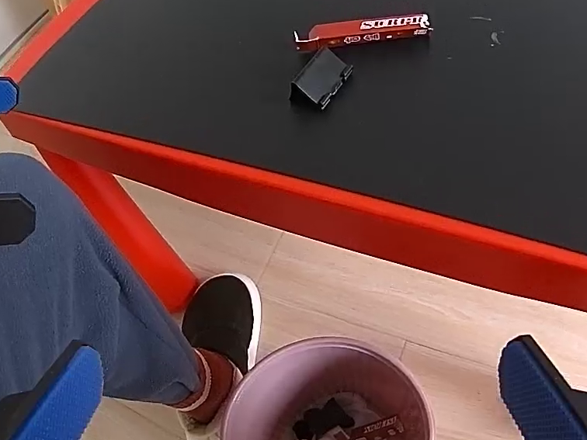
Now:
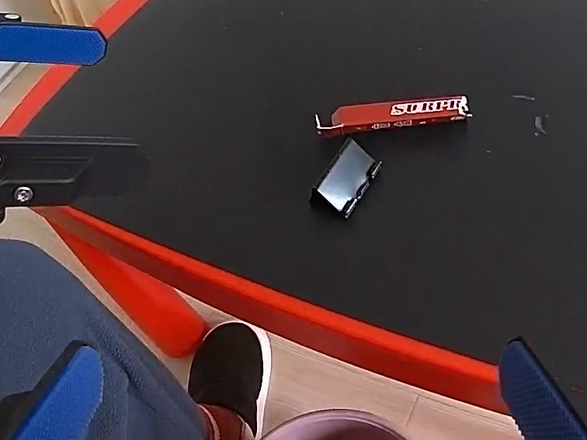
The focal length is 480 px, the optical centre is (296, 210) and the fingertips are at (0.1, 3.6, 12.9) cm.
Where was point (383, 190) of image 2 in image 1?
[355, 89]
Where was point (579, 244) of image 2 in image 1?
[536, 128]
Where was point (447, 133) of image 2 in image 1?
[412, 46]
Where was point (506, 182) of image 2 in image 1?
[466, 81]
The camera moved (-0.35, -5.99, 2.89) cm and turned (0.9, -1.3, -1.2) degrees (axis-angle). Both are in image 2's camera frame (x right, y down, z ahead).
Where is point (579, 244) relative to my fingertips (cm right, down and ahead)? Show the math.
Match in image 1: (536, 128)
Lens distortion: too large to triangulate
Depth ≈ 22.1 cm
Right of the camera ≈ 14.9 cm
Down from the camera ≈ 1.8 cm
From the fingertips = (right, down, depth) − fingertips = (14.9, 1.8, 22.1) − (0.1, 3.6, 12.9) = (14.8, -1.8, 9.2) cm
Would the fingertips close on that exact spot? no
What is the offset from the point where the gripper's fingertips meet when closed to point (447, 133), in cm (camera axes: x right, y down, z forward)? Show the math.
Match in image 1: (412, 46)
Lens distortion: too large to triangulate
Depth ≈ 27.9 cm
Right of the camera ≈ 9.2 cm
Down from the camera ≈ -4.7 cm
From the fingertips = (right, down, depth) − fingertips = (9.2, -4.7, 27.9) − (0.1, 3.6, 12.9) = (9.1, -8.3, 15.0) cm
Would the fingertips close on that exact spot? no
